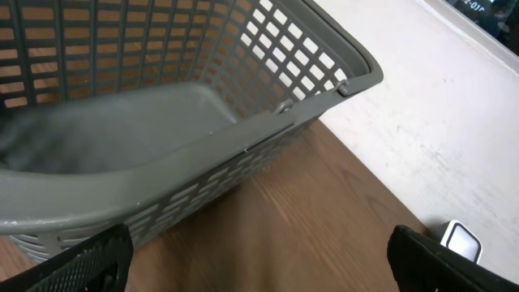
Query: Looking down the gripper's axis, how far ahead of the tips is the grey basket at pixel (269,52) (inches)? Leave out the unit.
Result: 15.3
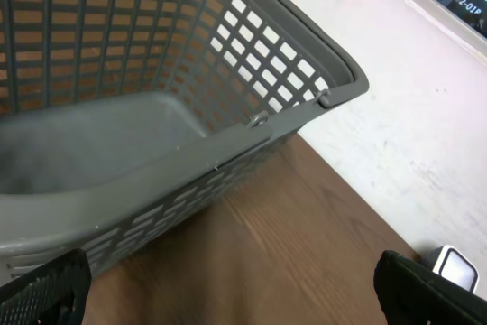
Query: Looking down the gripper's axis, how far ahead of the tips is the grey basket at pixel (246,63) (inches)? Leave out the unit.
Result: 15.4
